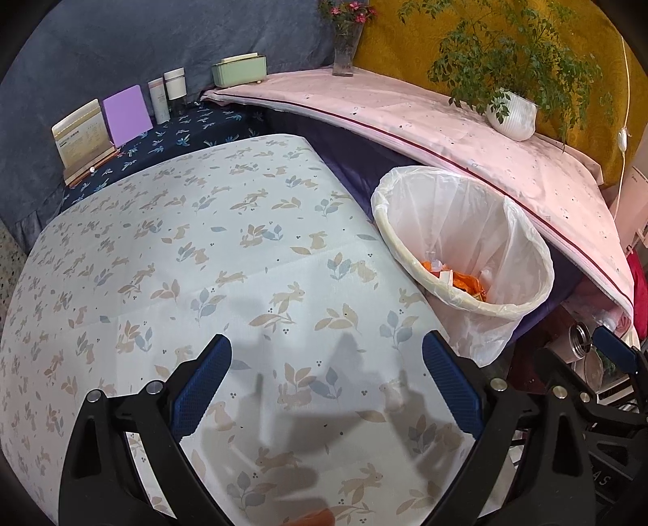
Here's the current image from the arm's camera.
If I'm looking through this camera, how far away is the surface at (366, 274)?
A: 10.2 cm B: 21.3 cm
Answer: B: 21.3 cm
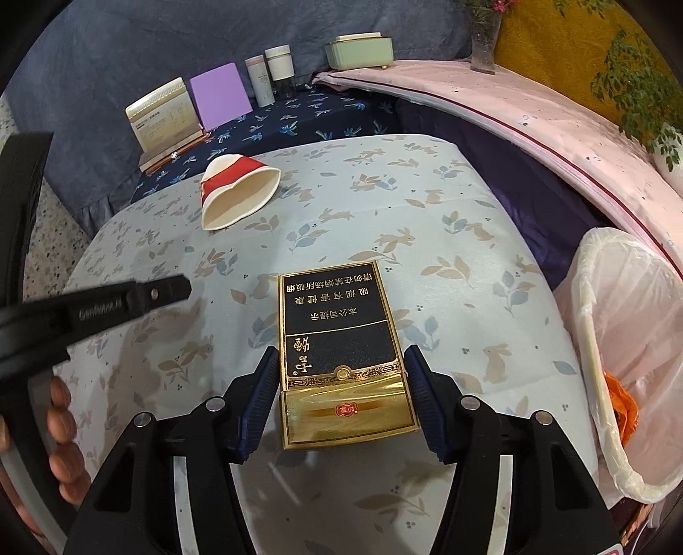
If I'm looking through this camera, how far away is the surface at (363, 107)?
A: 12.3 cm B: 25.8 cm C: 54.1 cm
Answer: C: 54.1 cm
